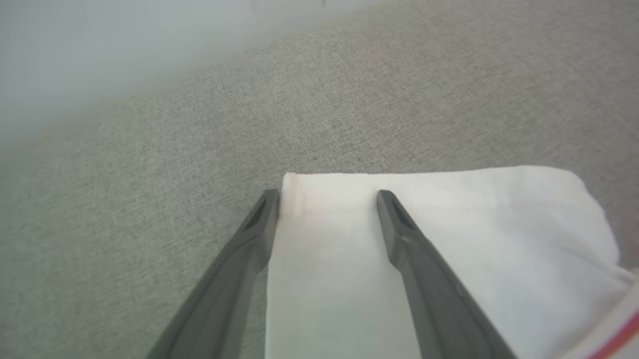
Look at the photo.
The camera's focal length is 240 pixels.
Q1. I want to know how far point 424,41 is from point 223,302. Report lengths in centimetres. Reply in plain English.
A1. The distance from point 424,41 to point 223,302 is 17.4 centimetres.

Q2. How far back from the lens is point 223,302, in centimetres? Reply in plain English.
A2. Point 223,302 lies at roughly 6.3 centimetres from the camera.

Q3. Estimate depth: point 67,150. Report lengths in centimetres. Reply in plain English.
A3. Point 67,150 lies at roughly 11.7 centimetres from the camera.

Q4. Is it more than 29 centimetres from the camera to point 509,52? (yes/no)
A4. No

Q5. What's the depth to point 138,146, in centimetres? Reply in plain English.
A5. The depth of point 138,146 is 11.6 centimetres.

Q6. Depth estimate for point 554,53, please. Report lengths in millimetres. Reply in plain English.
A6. The range from the camera to point 554,53 is 144 millimetres.

